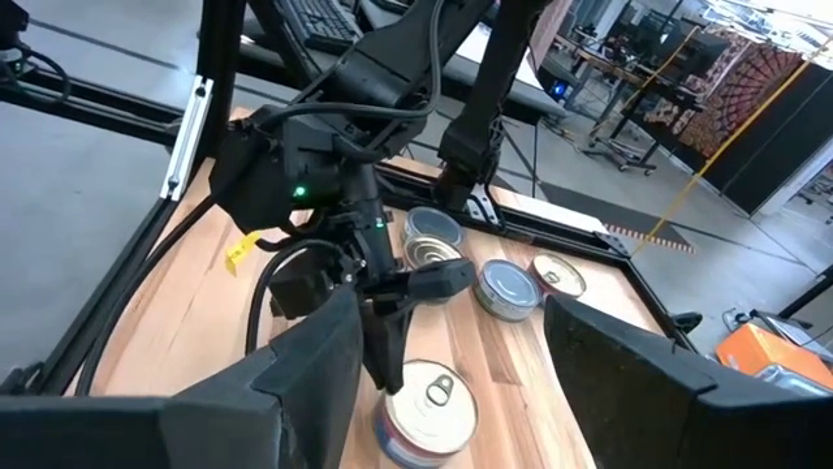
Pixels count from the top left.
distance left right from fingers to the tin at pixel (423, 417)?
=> Left 0.010 m
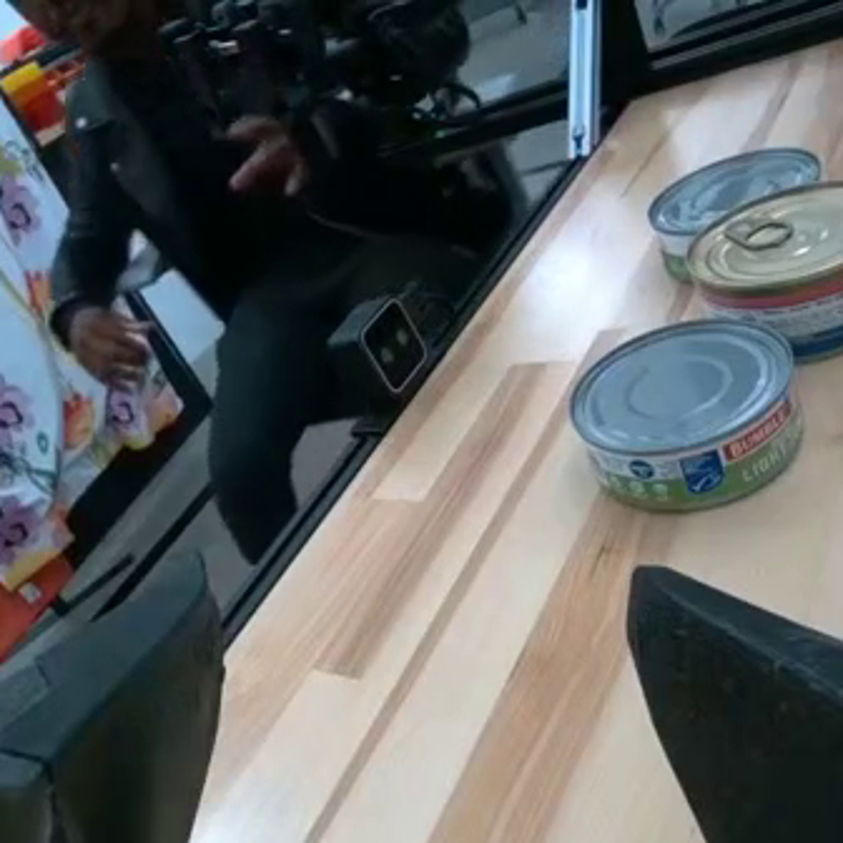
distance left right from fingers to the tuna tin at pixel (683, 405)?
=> Right 0.107 m
